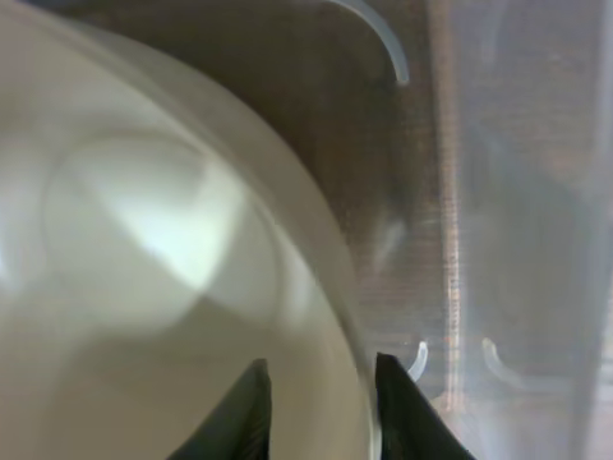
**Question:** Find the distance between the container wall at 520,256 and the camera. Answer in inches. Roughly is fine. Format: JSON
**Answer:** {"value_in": 5}

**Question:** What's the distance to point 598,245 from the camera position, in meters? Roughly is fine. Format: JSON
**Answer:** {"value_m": 0.12}

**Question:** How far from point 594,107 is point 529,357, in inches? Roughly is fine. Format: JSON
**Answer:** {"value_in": 3}

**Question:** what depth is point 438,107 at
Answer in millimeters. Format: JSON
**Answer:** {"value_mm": 114}

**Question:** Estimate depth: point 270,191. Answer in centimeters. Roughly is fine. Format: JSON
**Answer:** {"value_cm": 12}

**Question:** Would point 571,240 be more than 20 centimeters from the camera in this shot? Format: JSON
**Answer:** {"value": false}

